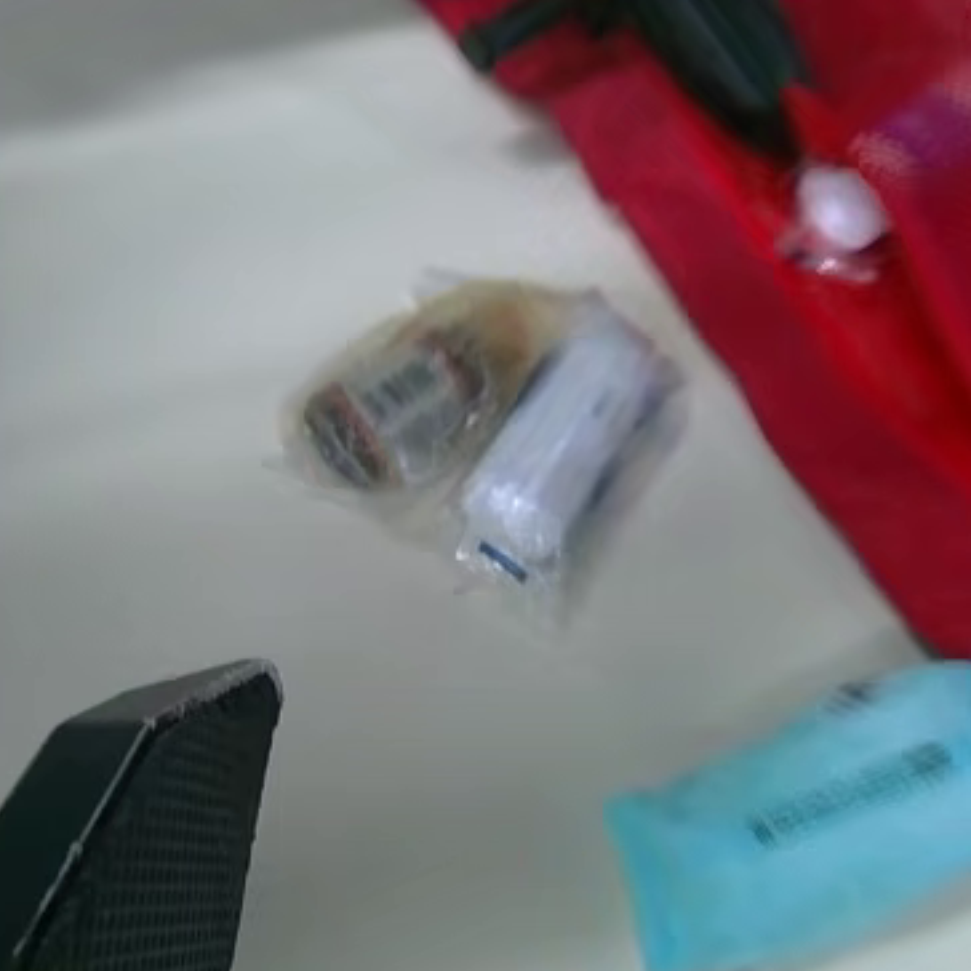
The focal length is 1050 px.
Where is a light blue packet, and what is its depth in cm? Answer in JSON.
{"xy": [817, 836], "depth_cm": 19.9}
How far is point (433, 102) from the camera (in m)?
0.314
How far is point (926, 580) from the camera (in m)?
0.247
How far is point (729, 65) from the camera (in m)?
0.296
